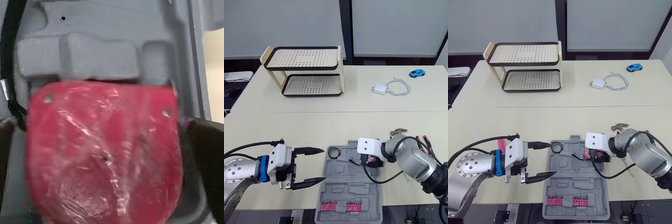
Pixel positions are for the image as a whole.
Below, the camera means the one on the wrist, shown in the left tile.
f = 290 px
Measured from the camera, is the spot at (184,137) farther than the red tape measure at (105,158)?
yes
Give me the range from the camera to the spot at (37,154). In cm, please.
9.1
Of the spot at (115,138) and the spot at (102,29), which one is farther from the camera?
spot at (102,29)
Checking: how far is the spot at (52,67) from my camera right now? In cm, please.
11.0
